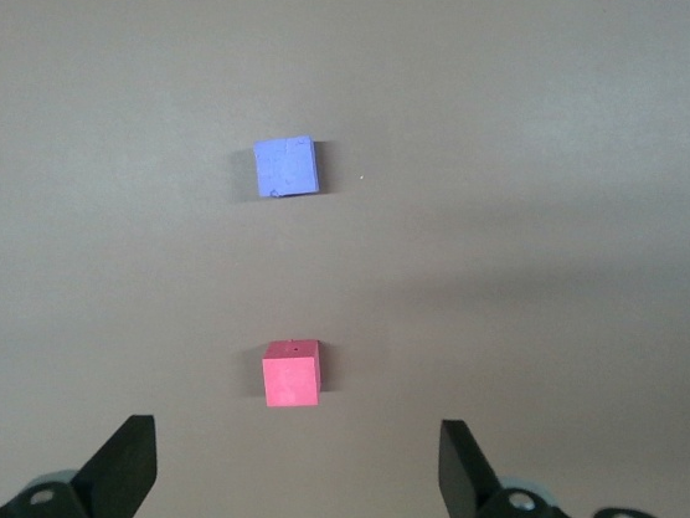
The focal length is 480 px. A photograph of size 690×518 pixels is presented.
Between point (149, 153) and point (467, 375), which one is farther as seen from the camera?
point (467, 375)

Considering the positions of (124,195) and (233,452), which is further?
(233,452)

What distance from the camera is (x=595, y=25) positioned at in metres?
0.542

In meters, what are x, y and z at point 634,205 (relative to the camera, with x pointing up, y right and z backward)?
(0.063, 0.341, -0.574)

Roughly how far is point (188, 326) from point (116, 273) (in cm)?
11.0

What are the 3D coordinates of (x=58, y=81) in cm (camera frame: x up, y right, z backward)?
(20.8, -33.5, -55.0)

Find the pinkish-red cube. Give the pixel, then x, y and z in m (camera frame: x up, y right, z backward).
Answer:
[291, 375], at (-0.134, -0.062, -0.548)

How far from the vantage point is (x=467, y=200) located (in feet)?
1.882

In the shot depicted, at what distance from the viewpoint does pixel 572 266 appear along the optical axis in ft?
1.923

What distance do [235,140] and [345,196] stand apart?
14.5 centimetres

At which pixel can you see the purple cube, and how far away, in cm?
(286,167), 51.3 cm

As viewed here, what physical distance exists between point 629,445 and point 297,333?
0.451 metres

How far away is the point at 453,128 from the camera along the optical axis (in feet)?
1.837

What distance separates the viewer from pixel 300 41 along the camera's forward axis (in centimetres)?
54.4

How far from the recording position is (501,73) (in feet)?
1.804

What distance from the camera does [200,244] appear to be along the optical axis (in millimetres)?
582

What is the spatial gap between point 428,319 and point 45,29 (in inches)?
22.25

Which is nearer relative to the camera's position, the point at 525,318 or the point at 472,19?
the point at 472,19

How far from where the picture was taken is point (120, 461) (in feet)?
0.407
